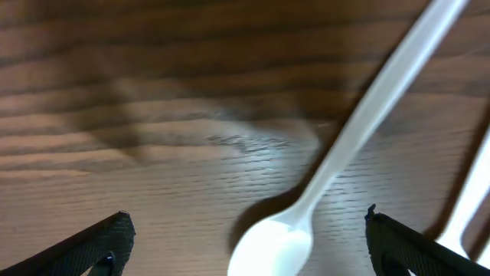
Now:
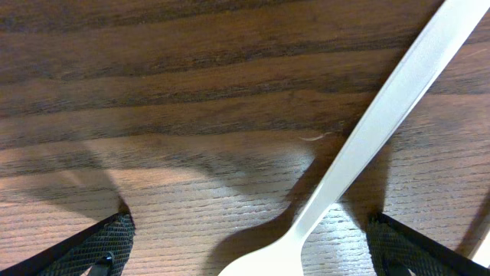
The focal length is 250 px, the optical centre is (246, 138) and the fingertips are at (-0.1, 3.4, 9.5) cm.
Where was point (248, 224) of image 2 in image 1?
[270, 194]
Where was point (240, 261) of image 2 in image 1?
[261, 225]
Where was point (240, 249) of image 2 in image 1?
[262, 216]
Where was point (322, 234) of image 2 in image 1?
[327, 204]
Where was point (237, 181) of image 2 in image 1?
[263, 157]
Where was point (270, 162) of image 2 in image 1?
[288, 142]
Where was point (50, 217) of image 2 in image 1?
[105, 186]
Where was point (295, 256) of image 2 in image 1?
[304, 223]
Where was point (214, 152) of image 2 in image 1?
[246, 134]
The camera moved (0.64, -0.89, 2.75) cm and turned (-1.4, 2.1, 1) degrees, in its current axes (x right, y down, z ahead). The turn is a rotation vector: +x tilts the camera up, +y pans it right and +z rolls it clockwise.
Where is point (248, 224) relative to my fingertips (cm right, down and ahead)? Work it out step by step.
Same point in image 1: (270, 194)
Lens distortion: small
Without the rotation = (270, 194) rotated by (1.4, -2.1, -1) degrees = (262, 187)
Parallax in y = 187 − 224 = -37 px
Pixels from centre = 187 − 138 = 49 px
Depth = (focal length × move down − pixels from centre × move ahead) ÷ parallax = (250 × (-0.89) − 49 × 2.75) ÷ (-37) = (-222.5 − 134.75) ÷ (-37) = -357.25 ÷ (-37) = 9.7 cm
Right of the camera = (x − centre x) × depth ÷ focal length = (248 − 246) × 9.7 ÷ 250 = 0.1 cm
Down from the camera = (y − centre y) × depth ÷ focal length = (224 − 138) × 9.7 ÷ 250 = 3.3 cm
From the fingertips = (right, down, depth) − fingertips = (0.1, 3.3, 9.7) − (-0.1, 3.4, 9.5) = (0.2, -0.1, 0.2) cm
If I closed now, would that point be between the fingertips? yes
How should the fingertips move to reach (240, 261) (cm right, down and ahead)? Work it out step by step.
Same point in image 1: (261, 225)
Lens distortion: small
Without the rotation = (261, 225) rotated by (1.4, -2.1, -1) degrees = (253, 218)
Parallax in y = 218 − 261 = -43 px
Pixels from centre = 218 − 138 = 80 px
Depth = (focal length × move down − pixels from centre × move ahead) ÷ parallax = (250 × (-0.89) − 80 × 2.75) ÷ (-43) = (-222.5 − 220) ÷ (-43) = -442.5 ÷ (-43) = 10.3 cm
Right of the camera = (x − centre x) × depth ÷ focal length = (240 − 246) × 10.3 ÷ 250 = -0.2 cm
Down from the camera = (y − centre y) × depth ÷ focal length = (261 − 138) × 10.3 ÷ 250 = 5.1 cm
From the fingertips = (right, down, depth) − fingertips = (-0.2, 5.1, 10.3) − (-0.1, 3.4, 9.5) = (-0.1, 1.7, 0.8) cm
If I closed now, would that point be between the fingertips? no
